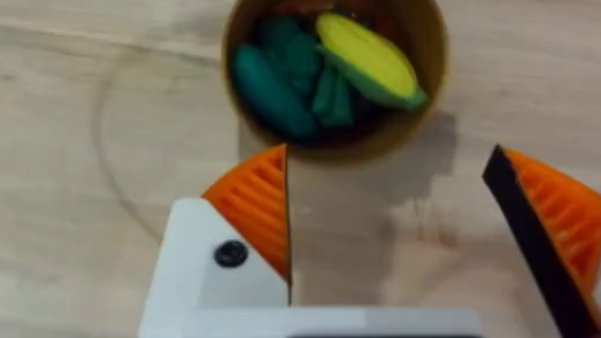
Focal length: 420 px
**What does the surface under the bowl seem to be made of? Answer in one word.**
Wood

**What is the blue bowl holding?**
The bowl is brownish-yellow, not blue; it holds toy-like vegetables.

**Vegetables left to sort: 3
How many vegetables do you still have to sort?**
You have 3 vegetables left to sort.

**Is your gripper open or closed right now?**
Your gripper is open.

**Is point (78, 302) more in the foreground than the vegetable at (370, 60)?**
no

